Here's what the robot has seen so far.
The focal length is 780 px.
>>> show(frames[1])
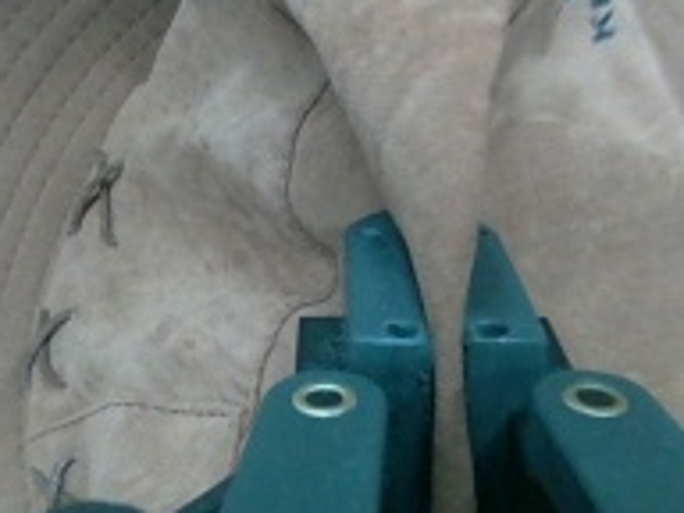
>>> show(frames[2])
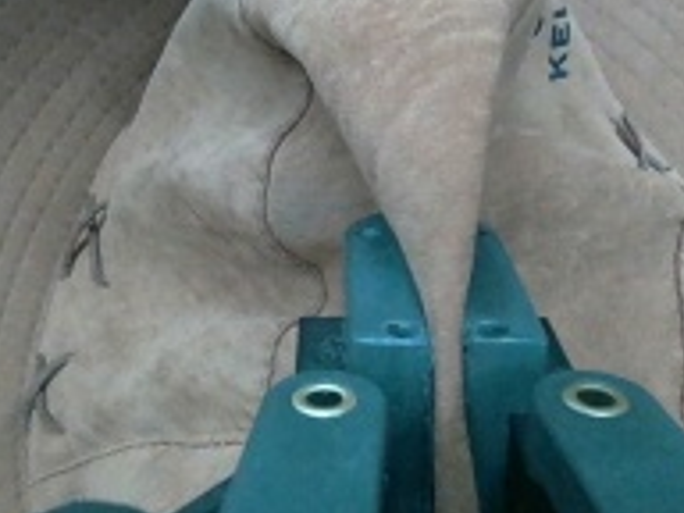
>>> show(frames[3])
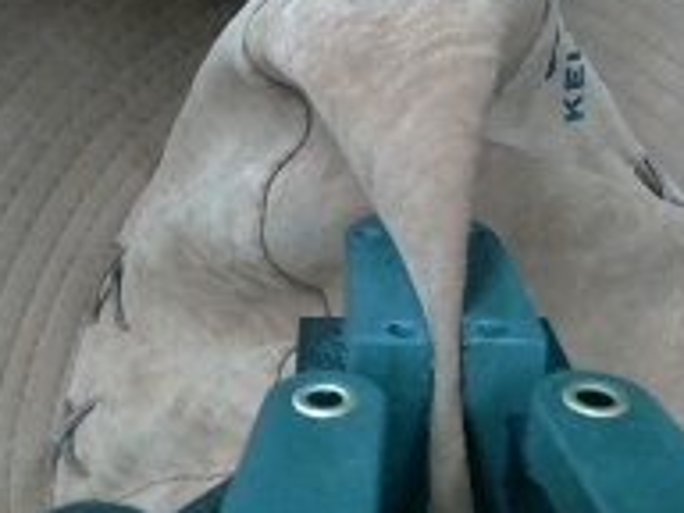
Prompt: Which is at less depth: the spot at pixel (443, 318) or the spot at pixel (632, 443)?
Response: The closer one is the spot at pixel (632, 443).

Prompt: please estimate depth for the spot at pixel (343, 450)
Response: Its depth is about 69 millimeters.

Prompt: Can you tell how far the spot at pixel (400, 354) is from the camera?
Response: It's roughly 85 millimeters from the lens.

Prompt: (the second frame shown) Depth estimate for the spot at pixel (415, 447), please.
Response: That's 84 millimeters.

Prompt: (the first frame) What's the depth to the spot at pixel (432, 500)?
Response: Approximately 86 millimeters.

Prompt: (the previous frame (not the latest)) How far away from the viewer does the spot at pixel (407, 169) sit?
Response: Around 97 millimeters.

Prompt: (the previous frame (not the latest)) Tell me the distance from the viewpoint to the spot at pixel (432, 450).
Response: Estimated at 84 millimeters.

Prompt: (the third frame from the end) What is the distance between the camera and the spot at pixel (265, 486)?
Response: Looks like 63 millimeters.

